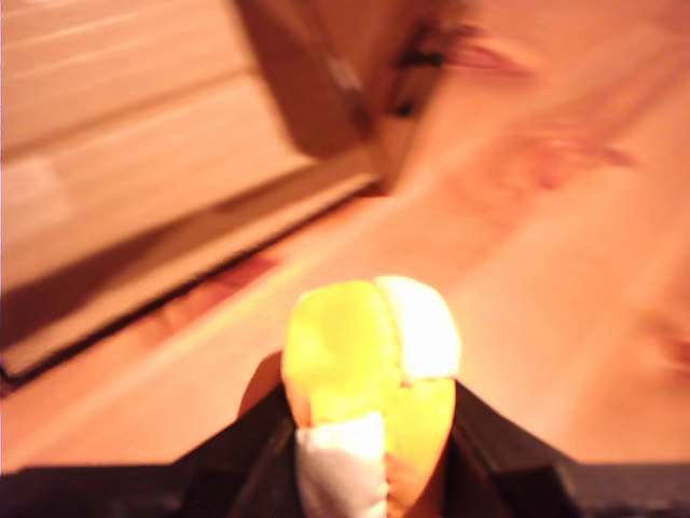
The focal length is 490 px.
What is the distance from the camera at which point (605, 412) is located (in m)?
0.162

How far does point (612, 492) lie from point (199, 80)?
0.154 m

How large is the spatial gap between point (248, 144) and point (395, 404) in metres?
0.112

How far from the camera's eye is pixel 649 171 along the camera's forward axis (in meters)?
0.236

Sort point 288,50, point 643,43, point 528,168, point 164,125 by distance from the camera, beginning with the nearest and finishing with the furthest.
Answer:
point 164,125 → point 288,50 → point 528,168 → point 643,43

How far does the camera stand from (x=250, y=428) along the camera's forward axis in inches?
3.51

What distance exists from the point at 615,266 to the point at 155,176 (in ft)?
0.577

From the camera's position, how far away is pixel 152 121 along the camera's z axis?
15.0 cm

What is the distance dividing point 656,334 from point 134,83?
7.89 inches

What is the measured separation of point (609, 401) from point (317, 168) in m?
0.129

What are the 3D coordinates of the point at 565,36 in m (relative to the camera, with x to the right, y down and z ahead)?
(0.130, -0.136, 0.292)

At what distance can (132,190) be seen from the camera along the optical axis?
148 mm

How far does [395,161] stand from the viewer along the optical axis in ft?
0.609

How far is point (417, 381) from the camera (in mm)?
88

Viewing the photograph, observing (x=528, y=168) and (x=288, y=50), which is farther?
(x=528, y=168)

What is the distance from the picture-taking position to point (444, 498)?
0.319 feet

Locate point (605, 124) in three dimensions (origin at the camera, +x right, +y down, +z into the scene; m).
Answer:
(0.131, -0.071, 0.250)

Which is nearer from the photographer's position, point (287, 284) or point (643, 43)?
point (287, 284)

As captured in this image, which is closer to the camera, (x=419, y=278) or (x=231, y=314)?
(x=231, y=314)

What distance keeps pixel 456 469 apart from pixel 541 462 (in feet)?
0.061

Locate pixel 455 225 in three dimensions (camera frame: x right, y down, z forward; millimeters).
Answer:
(43, -15, 194)

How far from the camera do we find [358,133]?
0.615ft

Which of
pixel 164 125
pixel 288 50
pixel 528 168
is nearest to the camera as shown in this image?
pixel 164 125
